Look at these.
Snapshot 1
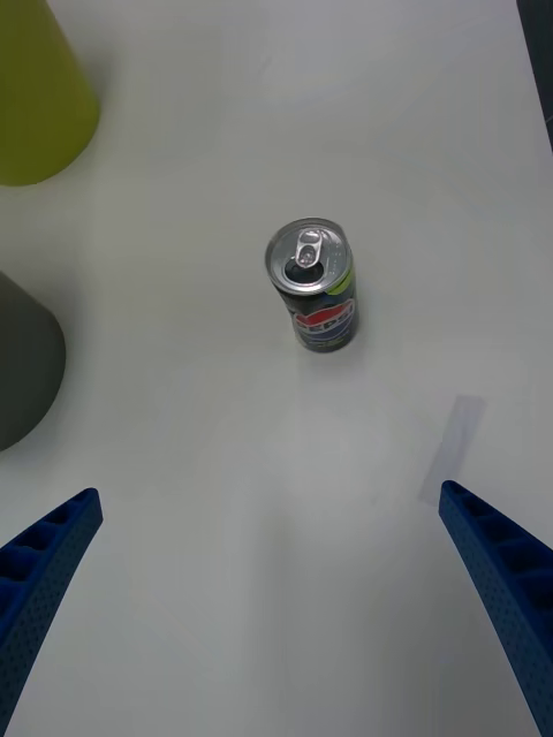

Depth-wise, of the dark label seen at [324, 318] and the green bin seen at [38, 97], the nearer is the dark label.
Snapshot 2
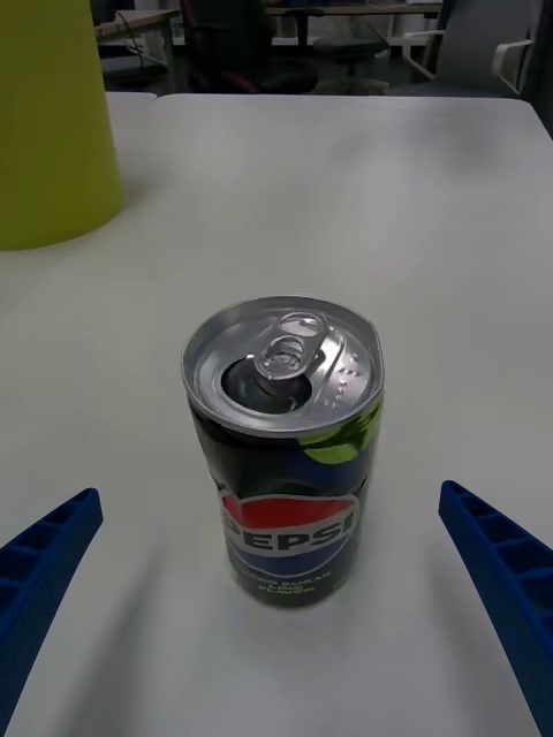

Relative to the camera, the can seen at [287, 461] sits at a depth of 0.105 m.
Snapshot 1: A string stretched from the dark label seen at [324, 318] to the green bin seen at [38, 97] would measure 0.354 m.
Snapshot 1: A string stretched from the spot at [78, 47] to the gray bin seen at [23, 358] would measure 0.416 m.
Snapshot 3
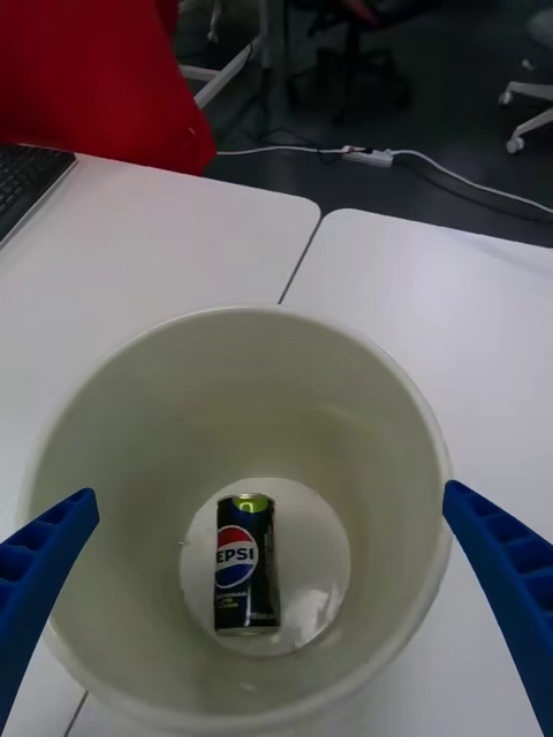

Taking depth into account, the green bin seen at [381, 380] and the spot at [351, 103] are 2.552 m apart.
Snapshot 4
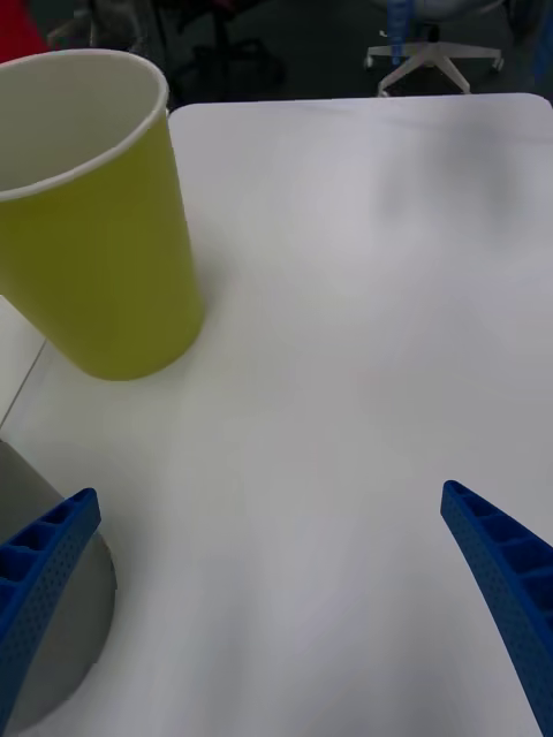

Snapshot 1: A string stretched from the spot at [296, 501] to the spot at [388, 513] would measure 0.064 m.
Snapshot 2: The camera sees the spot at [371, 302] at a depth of 0.307 m.
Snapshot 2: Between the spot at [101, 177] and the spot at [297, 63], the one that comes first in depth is the spot at [101, 177].
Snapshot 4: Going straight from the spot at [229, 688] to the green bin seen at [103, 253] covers 0.313 m.
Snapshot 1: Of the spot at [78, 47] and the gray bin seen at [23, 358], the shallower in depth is the gray bin seen at [23, 358].
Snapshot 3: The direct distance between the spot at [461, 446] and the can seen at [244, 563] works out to 0.245 m.
